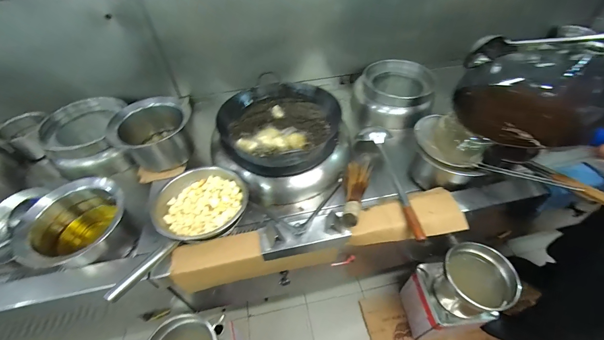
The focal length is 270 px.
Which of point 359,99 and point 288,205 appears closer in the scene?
point 288,205

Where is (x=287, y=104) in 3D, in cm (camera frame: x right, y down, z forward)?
(-5.8, -26.5, 107.6)

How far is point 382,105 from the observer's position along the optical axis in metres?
1.34

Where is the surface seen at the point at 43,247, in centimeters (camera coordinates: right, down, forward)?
(-77.5, 23.3, 80.0)

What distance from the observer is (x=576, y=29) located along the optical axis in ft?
5.40

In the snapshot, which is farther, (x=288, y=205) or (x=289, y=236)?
(x=288, y=205)

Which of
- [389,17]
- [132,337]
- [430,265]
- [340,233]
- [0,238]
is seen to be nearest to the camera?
[340,233]

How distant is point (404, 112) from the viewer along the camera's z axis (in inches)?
50.14

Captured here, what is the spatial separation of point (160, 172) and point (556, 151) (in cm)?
165.4

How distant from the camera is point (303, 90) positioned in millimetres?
1100

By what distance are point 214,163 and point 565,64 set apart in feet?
4.06

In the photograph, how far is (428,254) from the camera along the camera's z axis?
1.27m

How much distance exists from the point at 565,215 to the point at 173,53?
6.397ft

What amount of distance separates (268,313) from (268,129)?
102.0 centimetres

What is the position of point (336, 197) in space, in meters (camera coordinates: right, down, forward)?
(0.127, 0.099, 0.974)

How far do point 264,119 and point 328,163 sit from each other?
0.30 m

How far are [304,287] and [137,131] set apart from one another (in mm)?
1121

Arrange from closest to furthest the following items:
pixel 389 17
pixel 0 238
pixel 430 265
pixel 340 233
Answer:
pixel 340 233 < pixel 0 238 < pixel 430 265 < pixel 389 17

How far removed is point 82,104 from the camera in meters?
1.18

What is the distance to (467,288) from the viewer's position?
3.403 feet

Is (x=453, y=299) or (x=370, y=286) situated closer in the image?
(x=453, y=299)

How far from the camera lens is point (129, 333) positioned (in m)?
1.34

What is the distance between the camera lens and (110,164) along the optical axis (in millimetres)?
1118
